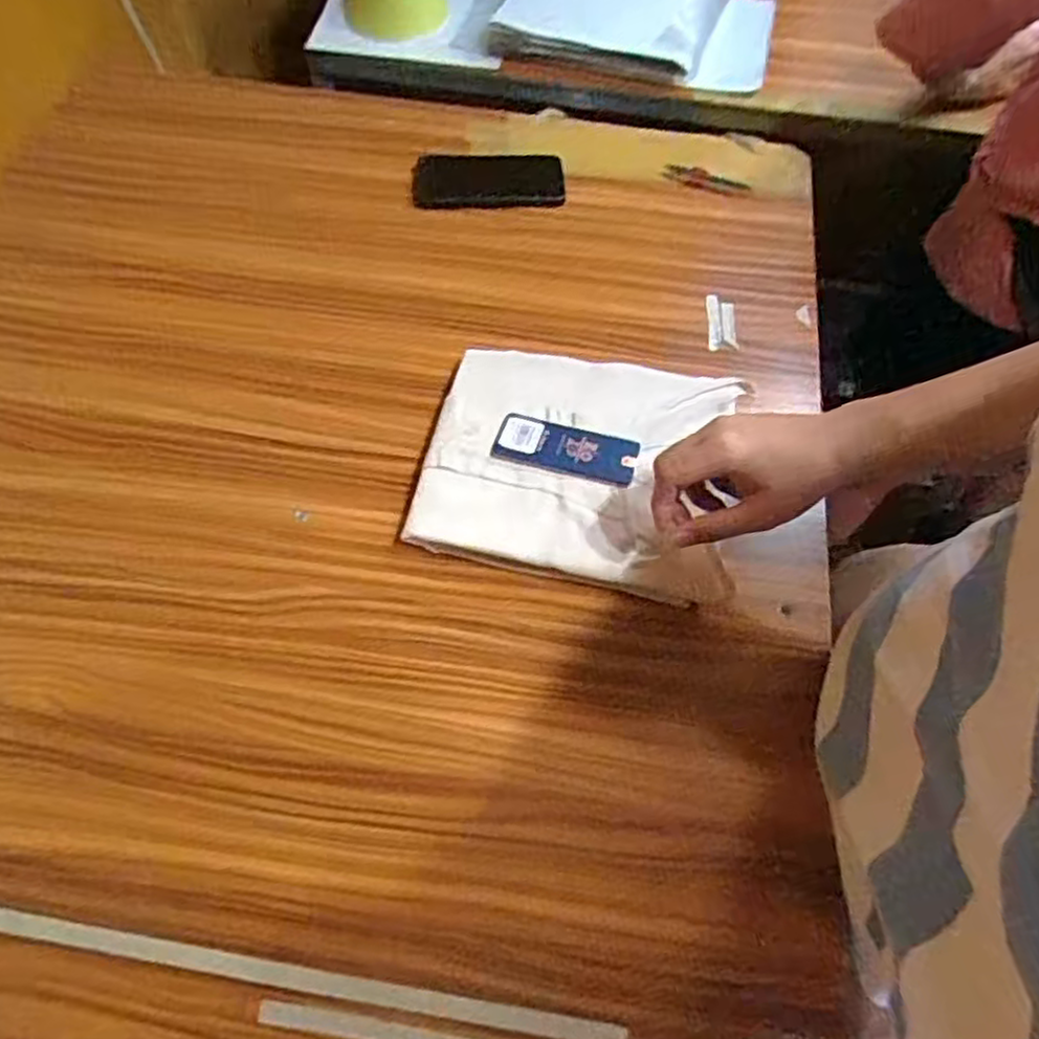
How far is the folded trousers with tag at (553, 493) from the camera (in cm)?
66.6
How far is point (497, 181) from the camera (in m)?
0.86
